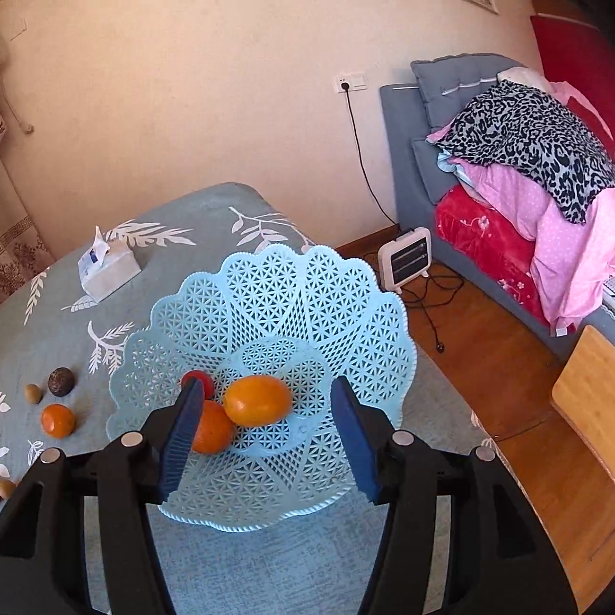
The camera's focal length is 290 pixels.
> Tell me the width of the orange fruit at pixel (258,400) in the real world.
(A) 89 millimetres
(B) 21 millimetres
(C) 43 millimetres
(C) 43 millimetres
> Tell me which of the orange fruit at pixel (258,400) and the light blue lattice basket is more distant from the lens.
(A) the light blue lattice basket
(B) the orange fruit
(A) the light blue lattice basket
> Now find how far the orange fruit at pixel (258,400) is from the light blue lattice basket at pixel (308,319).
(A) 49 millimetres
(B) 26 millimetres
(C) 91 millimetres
(C) 91 millimetres
